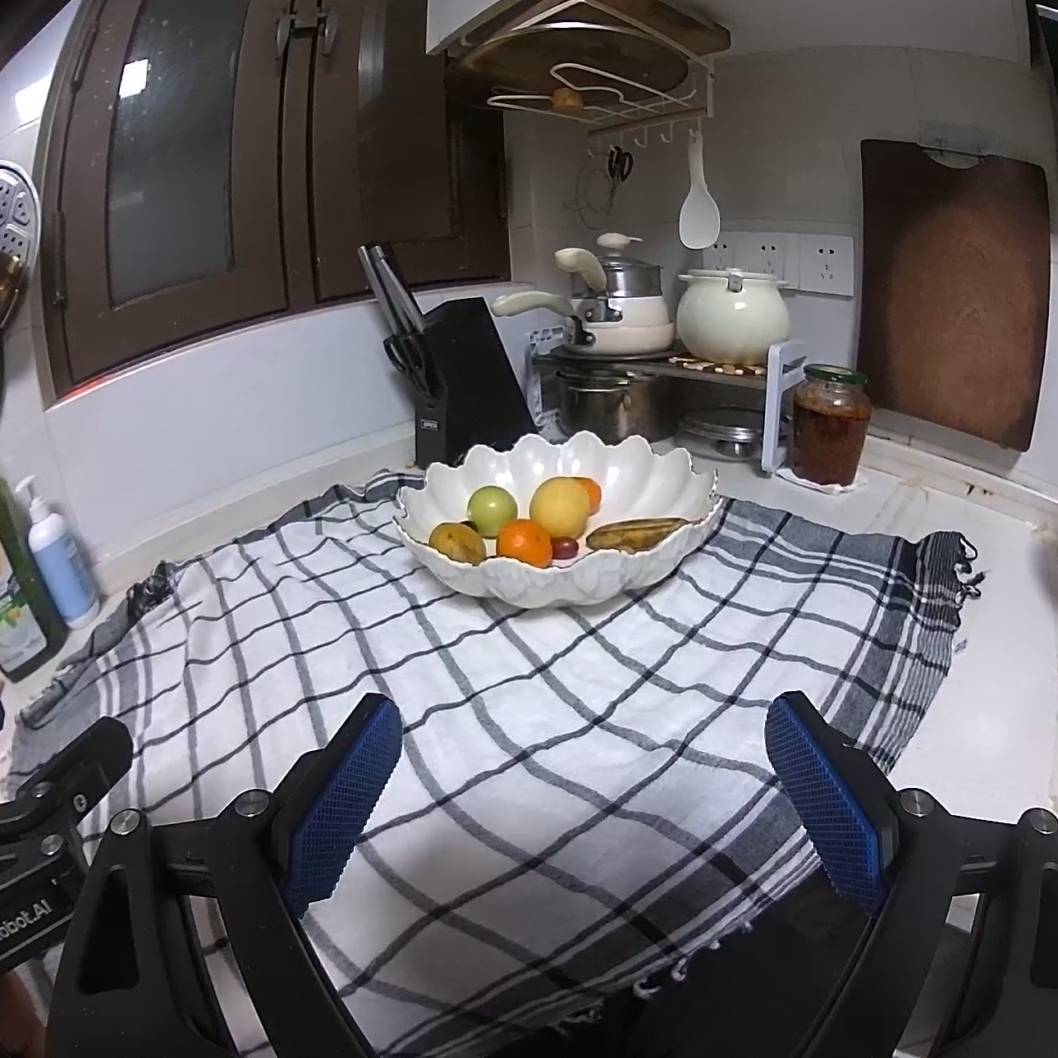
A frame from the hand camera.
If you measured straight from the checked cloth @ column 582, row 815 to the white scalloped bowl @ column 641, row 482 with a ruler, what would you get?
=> About 0.362m apart.
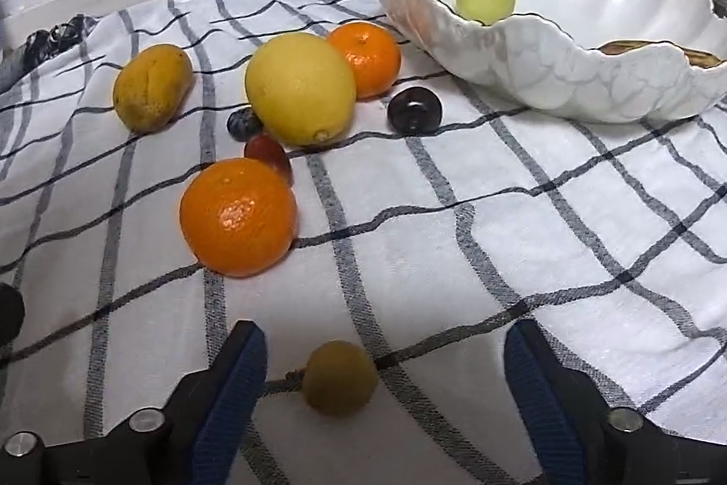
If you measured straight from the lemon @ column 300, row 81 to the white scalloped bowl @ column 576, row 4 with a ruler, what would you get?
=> About 0.300m apart.
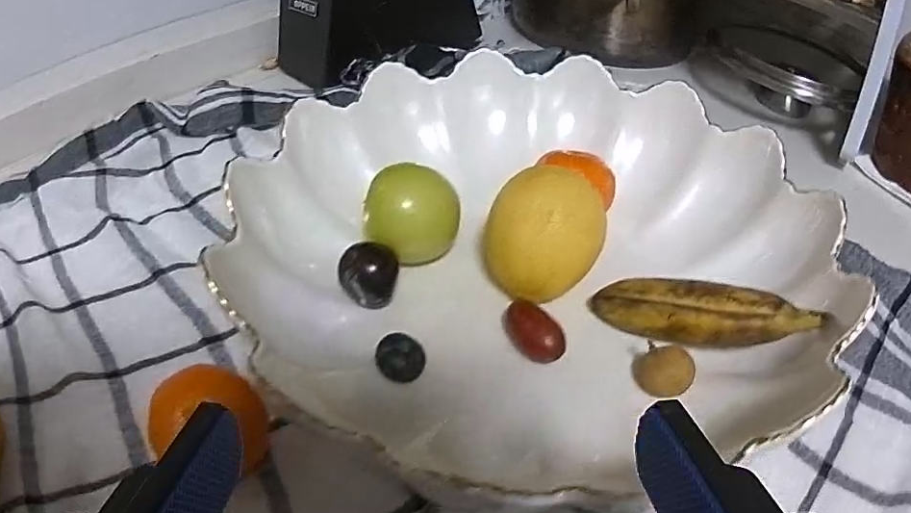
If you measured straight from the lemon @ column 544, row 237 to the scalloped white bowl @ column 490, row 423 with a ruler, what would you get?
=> About 0.081m apart.
